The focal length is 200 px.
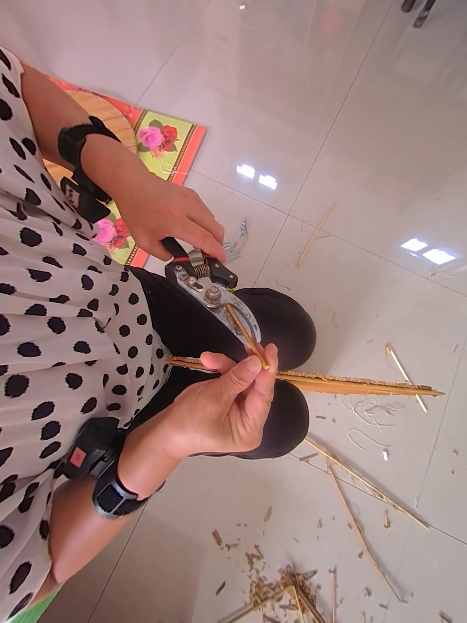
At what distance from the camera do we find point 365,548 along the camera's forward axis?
61.1cm

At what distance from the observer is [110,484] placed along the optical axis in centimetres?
19.4

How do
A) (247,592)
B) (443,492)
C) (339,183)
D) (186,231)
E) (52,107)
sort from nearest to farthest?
(186,231) < (52,107) < (247,592) < (443,492) < (339,183)

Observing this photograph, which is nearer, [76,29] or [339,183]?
[76,29]

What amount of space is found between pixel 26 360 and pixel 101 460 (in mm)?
128

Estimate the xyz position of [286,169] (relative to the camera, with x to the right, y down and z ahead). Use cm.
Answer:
(56.7, -152.9, 215.4)

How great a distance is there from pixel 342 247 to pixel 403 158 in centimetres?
132.6

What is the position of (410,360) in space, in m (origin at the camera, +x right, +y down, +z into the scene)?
(0.623, 0.174, 0.707)

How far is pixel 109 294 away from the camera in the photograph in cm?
25.1

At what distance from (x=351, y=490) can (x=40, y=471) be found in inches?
32.68

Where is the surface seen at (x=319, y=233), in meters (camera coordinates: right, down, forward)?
(0.339, -0.308, 0.793)

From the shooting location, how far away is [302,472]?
25.48 inches

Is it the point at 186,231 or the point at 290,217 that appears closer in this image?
the point at 186,231

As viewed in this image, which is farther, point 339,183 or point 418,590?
point 339,183

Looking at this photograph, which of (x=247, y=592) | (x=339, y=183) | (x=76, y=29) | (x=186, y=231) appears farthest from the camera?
(x=339, y=183)

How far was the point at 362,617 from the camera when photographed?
0.57 metres

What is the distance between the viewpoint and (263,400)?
0.547 feet

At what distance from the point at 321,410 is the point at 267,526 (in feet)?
1.26

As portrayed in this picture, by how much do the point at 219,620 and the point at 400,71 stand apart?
290.2cm

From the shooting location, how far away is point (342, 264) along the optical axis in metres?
0.77

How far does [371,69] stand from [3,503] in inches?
99.90

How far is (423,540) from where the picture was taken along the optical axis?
622 millimetres

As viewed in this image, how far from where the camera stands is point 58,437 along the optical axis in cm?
19.2
